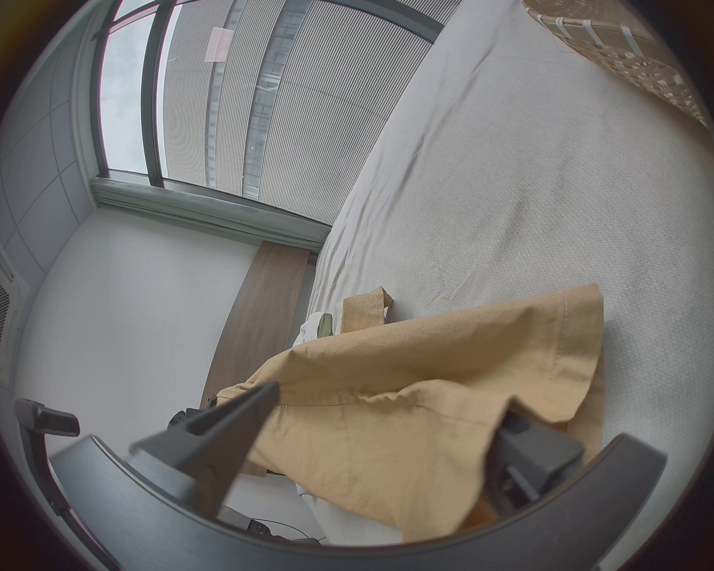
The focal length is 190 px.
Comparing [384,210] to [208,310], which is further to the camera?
[208,310]

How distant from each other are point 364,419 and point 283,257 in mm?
1393

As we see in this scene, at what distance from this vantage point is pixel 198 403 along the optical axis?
71.7 centimetres

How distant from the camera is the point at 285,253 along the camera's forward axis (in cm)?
141.6

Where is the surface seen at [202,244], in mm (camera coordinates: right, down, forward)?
(-1199, -330, 1227)

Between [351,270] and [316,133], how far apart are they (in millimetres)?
979

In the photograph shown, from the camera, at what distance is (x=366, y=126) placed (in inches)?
36.56

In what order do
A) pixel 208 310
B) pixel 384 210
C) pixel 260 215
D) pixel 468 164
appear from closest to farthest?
pixel 468 164 → pixel 384 210 → pixel 208 310 → pixel 260 215

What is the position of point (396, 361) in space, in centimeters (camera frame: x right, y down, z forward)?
(2.9, 5.4, 13.1)

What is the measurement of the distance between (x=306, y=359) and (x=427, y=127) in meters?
0.467

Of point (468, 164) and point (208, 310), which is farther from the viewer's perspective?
point (208, 310)

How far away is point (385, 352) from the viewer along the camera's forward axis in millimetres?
131

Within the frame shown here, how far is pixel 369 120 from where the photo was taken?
35.15 inches

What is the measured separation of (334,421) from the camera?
0.557 feet

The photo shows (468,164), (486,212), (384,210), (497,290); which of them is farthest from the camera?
(384,210)

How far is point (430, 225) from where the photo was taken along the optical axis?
250 mm

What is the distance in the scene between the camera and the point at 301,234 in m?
1.347

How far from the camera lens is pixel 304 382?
7.29 inches

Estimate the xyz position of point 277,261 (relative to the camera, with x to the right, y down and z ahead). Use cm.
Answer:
(-58.4, -18.2, 134.8)

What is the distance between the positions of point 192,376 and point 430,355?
1220 millimetres

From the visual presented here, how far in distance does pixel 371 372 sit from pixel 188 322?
1.287m

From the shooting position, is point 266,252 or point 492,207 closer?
point 492,207

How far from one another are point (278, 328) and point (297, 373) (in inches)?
40.04
